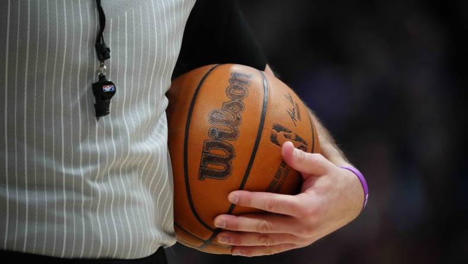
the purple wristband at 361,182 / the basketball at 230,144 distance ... 8.3 inches
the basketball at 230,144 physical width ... 9.0 inches
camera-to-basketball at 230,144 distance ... 40.4 inches
